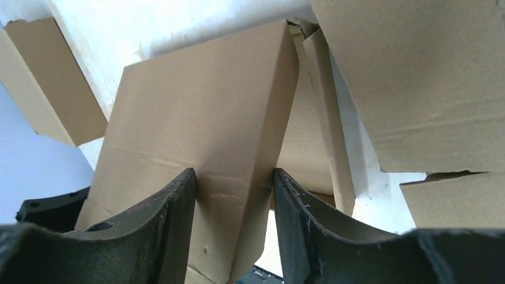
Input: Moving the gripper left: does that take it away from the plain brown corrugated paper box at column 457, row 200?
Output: yes
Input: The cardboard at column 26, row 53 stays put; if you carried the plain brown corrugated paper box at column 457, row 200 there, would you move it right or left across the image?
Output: left
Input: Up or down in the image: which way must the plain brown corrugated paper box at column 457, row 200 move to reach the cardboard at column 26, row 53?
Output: up
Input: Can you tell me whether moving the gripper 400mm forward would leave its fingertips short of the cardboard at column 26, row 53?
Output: no
